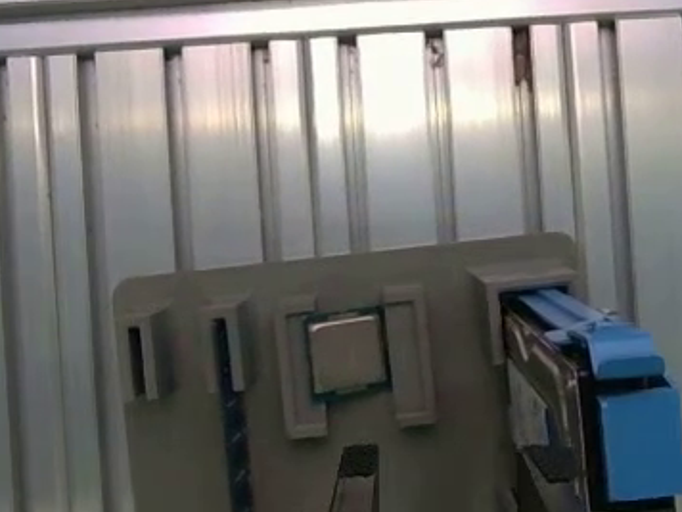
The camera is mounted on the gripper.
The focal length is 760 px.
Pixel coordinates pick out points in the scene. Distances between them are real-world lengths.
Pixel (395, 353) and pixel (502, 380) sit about five centimetres from each other.
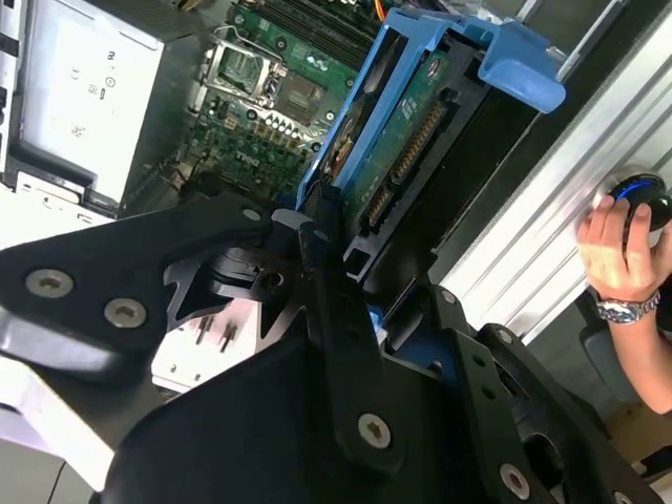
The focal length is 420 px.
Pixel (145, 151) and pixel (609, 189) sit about forty-nine centimetres from each other.
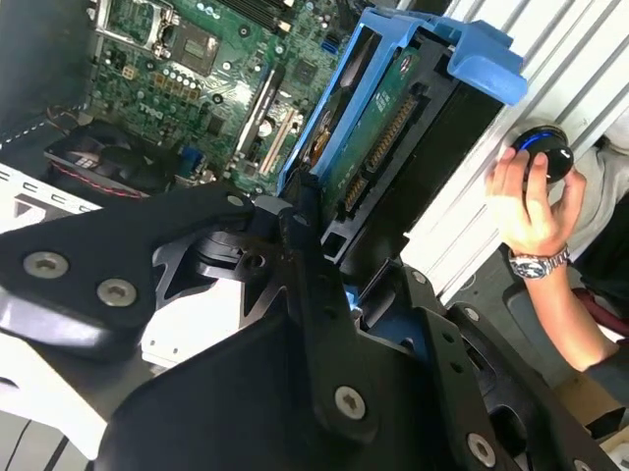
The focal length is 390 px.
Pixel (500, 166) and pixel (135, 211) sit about forty-four centimetres from each other.
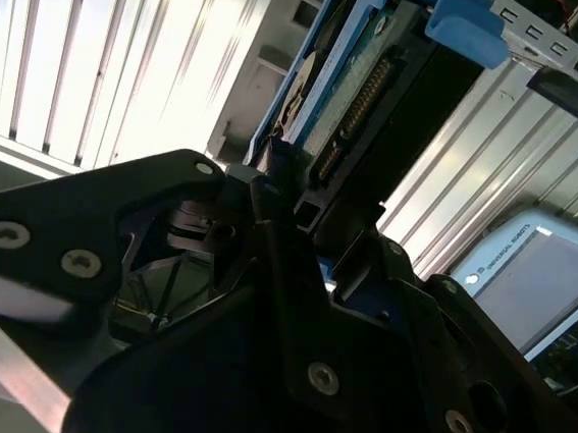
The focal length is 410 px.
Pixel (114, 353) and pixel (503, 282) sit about sixty-one centimetres from each other.
